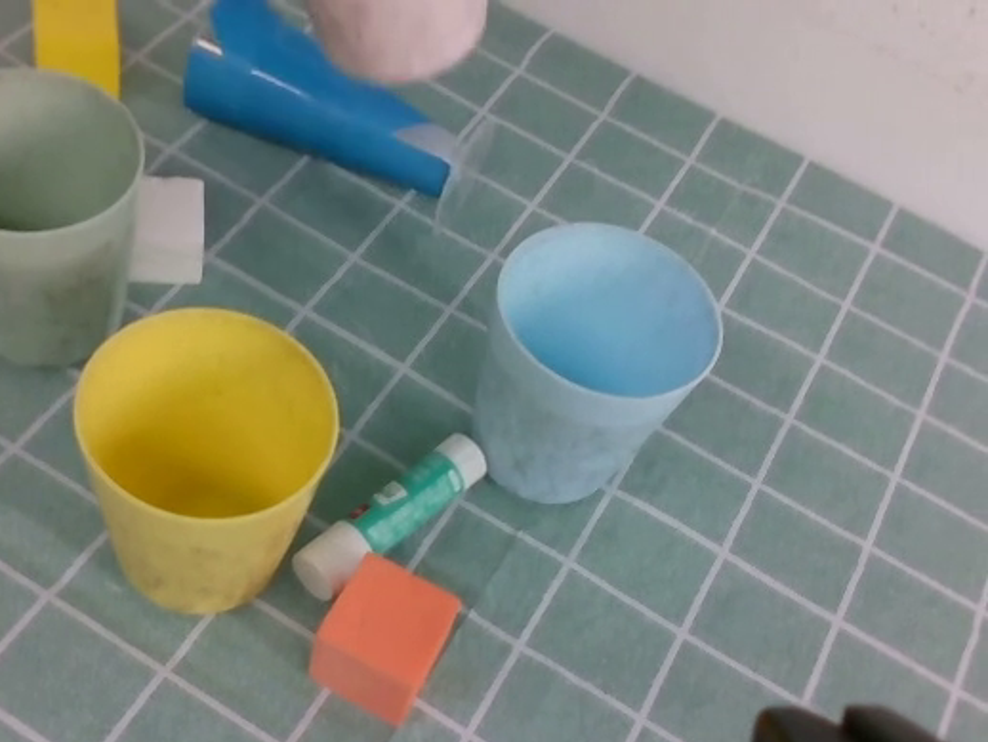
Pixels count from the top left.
true width of the yellow cup at (206, 418):
75 mm
the light blue cup at (603, 329) breadth:
98 mm
the yellow cup at (206, 418) or the small white block at (168, 256) in front:
the yellow cup
